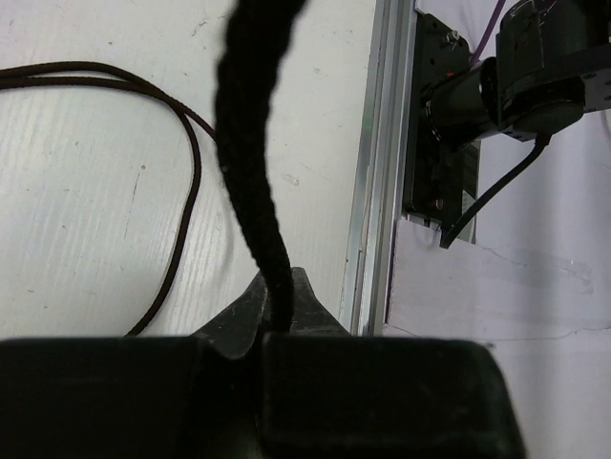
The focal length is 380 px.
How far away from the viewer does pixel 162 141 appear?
0.732ft

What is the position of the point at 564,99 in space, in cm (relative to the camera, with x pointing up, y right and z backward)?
(8.7, 17.4, -24.2)

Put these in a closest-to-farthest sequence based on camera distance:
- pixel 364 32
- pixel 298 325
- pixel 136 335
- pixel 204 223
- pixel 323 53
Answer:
pixel 298 325
pixel 136 335
pixel 204 223
pixel 323 53
pixel 364 32

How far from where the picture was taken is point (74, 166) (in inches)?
7.77

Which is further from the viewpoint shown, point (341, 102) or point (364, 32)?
point (364, 32)

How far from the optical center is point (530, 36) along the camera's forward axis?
0.800 feet

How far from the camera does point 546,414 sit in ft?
1.395

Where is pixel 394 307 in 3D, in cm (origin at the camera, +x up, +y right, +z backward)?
(-6.1, 7.9, -30.8)

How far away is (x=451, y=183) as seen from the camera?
352 millimetres

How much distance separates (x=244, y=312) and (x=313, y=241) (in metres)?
0.179

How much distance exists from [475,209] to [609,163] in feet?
1.384

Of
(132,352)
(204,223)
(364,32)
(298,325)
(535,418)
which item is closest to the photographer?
(132,352)

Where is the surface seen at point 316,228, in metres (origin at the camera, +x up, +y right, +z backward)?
(0.004, 0.013, -0.276)

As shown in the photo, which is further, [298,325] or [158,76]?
[158,76]

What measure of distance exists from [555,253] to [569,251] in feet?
0.135

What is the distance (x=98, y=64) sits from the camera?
0.206 m

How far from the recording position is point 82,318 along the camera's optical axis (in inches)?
7.59

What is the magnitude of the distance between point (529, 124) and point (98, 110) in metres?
0.285

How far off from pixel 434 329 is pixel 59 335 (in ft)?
0.931

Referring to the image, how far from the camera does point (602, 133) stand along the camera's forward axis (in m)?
0.579

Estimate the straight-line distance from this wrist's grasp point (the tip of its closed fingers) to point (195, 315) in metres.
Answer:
0.098

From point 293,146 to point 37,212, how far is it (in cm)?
16.2

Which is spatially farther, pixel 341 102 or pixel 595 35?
pixel 341 102

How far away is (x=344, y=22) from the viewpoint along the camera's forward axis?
0.310 meters

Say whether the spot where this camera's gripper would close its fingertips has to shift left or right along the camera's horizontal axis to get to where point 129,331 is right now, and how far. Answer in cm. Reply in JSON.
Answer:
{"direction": "left", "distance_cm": 8.6}

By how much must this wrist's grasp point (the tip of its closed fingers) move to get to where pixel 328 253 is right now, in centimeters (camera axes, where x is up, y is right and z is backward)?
(0.1, 2.8, -13.1)

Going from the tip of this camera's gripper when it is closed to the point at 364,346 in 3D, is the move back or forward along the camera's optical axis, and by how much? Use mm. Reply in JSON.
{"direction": "back", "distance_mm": 115}
